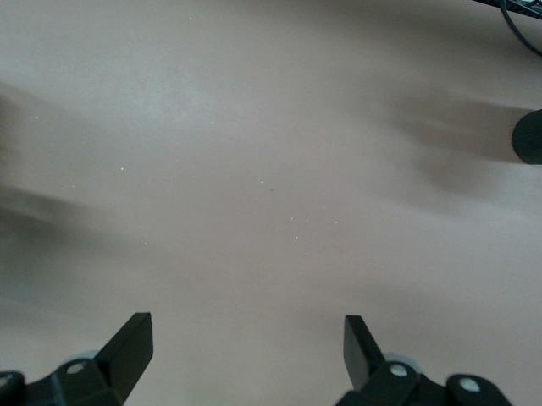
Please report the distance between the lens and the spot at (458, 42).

around 57 cm

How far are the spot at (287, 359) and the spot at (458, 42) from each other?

around 66 cm

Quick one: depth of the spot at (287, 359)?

around 64 cm

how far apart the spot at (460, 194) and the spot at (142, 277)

around 62 cm

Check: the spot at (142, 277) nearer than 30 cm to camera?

no

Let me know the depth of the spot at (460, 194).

around 59 cm

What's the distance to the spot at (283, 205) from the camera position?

around 61 cm

